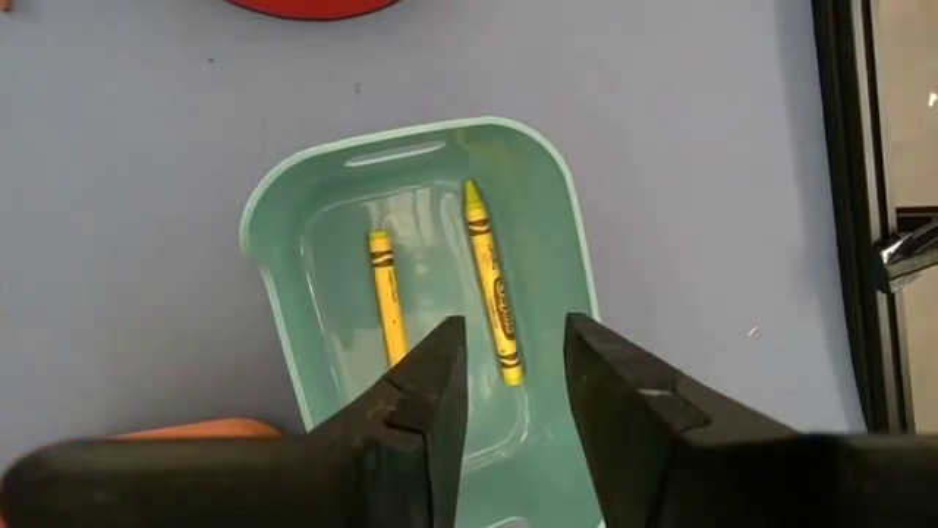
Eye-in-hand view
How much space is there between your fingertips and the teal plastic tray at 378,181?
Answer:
I estimate 10.6 centimetres.
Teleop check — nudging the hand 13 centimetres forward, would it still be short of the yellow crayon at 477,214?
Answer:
No
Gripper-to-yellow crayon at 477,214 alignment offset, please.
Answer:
I'd say 0.7 centimetres left and 0.6 centimetres up.
